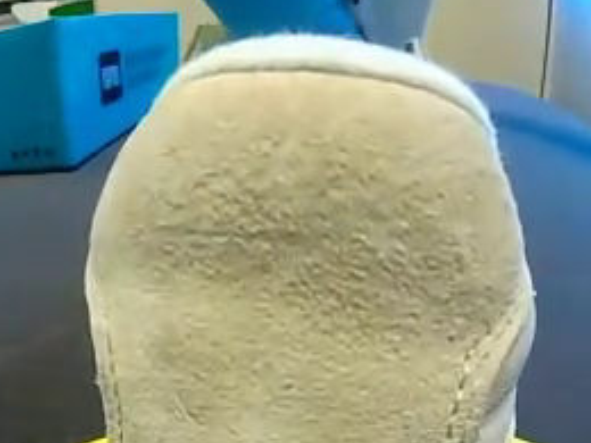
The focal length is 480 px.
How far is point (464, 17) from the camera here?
6.341 ft

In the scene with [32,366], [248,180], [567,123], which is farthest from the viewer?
[567,123]

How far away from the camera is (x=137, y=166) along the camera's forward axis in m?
0.067

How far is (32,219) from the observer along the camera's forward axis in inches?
12.21

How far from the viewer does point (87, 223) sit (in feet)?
0.992

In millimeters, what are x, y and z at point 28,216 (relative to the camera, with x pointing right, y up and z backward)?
(-197, 6, -316)

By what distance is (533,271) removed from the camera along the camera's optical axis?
241mm

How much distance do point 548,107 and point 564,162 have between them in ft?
1.203

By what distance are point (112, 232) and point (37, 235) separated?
260 mm

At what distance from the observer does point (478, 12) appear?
6.241 feet

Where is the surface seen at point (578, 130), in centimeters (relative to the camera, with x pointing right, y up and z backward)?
(39.5, 13.4, -58.5)

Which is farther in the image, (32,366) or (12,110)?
(12,110)

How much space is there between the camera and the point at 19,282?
0.764 feet

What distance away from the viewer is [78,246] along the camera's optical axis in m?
0.272

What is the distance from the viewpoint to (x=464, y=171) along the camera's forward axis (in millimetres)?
63

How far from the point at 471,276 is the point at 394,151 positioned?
21 millimetres

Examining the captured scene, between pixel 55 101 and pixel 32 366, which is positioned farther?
pixel 55 101

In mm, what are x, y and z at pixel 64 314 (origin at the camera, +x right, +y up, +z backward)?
(-110, -43, -207)

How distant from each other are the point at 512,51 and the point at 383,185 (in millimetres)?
2228

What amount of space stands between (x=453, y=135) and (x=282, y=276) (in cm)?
3.0

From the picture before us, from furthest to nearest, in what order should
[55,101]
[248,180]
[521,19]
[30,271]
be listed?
1. [521,19]
2. [55,101]
3. [30,271]
4. [248,180]

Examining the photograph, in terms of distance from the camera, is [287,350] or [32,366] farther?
[32,366]

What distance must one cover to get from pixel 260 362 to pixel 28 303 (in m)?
0.199
